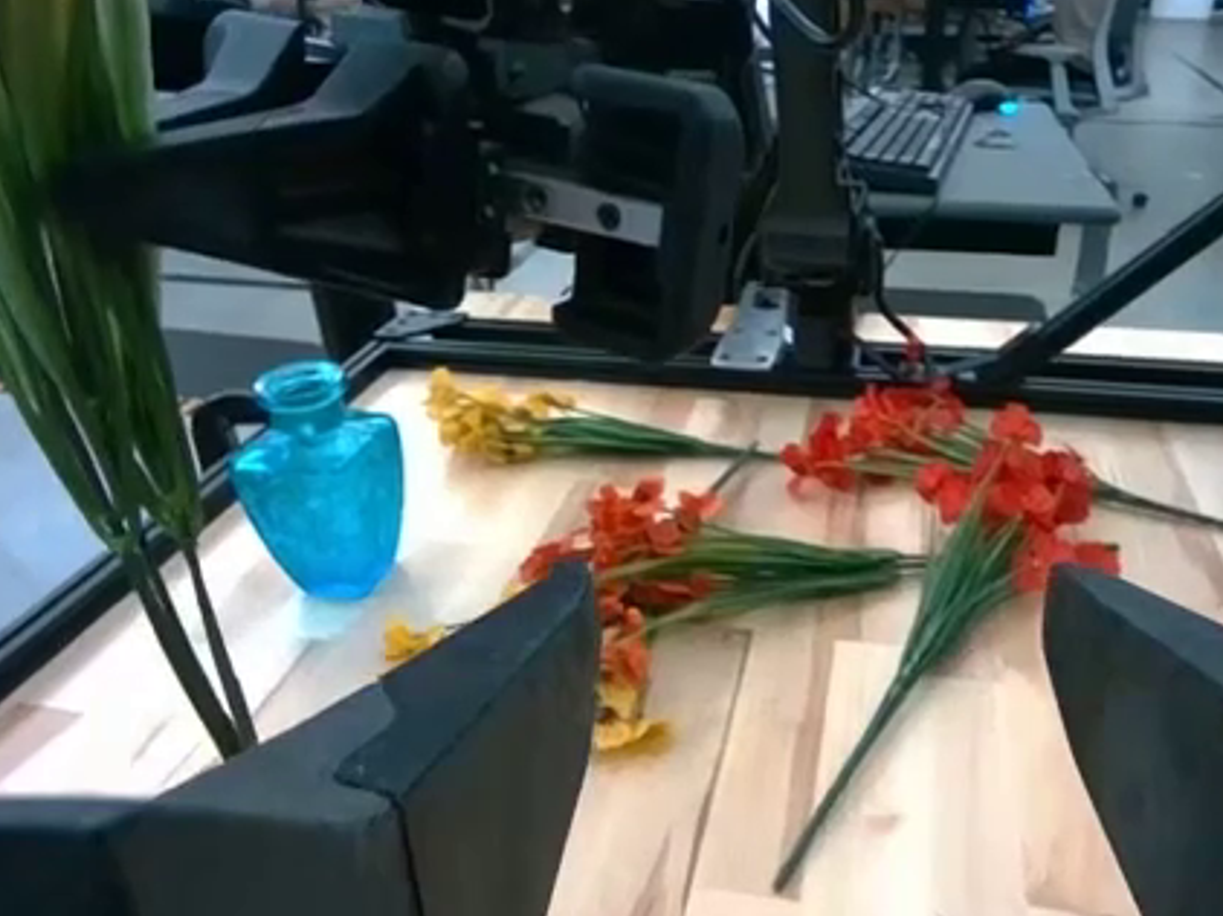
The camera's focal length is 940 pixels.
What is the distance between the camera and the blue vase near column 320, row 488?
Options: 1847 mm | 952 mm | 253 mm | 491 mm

491 mm

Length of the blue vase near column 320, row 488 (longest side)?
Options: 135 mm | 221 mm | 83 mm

135 mm

